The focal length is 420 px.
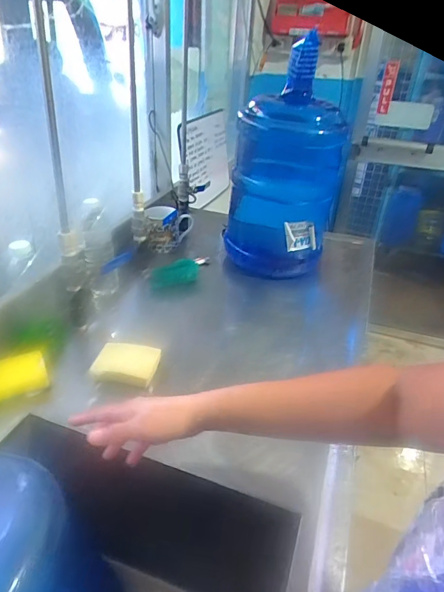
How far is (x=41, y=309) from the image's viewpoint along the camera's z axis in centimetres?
71.4

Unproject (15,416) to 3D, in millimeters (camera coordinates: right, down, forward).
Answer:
(-306, 178, 614)

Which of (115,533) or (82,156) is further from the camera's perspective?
(82,156)

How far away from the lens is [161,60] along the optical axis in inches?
44.77

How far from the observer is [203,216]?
4.199 ft

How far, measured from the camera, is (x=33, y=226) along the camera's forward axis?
84.7cm

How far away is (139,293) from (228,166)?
0.963 m

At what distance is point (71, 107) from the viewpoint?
2.864 feet

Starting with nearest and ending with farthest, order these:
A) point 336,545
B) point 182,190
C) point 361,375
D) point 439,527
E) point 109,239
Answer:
point 439,527 → point 361,375 → point 336,545 → point 109,239 → point 182,190

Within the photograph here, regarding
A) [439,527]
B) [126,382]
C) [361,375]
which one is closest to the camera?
[439,527]

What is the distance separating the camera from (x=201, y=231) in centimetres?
123.4

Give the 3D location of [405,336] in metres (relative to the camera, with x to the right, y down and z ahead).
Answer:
(0.966, 0.213, 2.181)

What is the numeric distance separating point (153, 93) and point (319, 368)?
0.898m

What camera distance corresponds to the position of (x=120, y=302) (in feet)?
2.964

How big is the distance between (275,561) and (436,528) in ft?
1.939

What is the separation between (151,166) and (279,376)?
77.5 cm

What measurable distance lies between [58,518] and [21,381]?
30.8 cm

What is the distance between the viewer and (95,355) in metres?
0.802

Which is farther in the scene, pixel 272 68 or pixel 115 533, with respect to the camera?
pixel 272 68

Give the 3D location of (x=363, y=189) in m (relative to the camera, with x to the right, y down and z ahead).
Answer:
(0.871, -0.658, 2.566)

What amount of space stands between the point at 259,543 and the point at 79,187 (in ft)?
2.697

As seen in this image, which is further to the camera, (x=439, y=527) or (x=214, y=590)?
(x=214, y=590)

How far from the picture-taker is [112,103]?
7.863 feet
